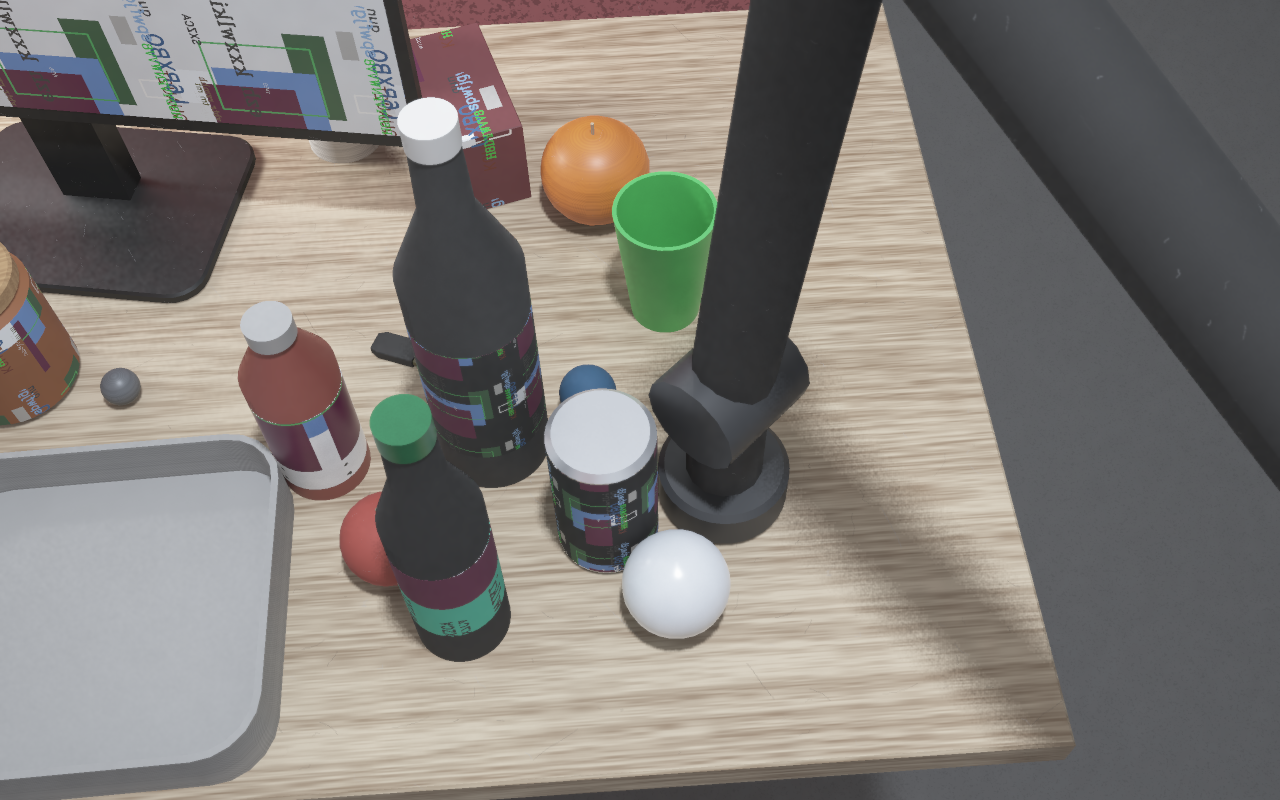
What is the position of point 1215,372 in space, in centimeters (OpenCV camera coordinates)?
(18.9, -0.9, 41.7)

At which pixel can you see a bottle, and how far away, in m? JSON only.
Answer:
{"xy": [437, 536], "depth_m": 0.666}

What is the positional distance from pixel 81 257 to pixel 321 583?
347 millimetres

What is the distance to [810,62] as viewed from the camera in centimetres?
49.2

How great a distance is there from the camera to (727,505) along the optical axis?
2.652 feet

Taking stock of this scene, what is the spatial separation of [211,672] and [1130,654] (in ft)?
4.552

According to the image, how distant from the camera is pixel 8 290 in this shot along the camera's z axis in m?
0.823

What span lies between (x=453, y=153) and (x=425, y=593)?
0.800 ft

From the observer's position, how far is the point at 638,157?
0.944 m

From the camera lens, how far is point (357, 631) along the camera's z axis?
2.632 feet

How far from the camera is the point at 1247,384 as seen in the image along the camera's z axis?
0.412 meters

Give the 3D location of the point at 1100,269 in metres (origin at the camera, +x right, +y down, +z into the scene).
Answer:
(0.784, -0.222, 2.164)

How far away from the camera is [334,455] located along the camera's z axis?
820mm

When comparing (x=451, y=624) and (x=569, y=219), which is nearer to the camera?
(x=451, y=624)

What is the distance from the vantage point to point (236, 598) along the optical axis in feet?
2.668

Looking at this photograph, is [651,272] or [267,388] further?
[651,272]

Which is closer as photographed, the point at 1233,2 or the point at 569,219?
the point at 569,219

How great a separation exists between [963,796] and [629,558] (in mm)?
1083

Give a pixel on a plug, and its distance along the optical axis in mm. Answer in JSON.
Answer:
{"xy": [393, 349], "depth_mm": 914}
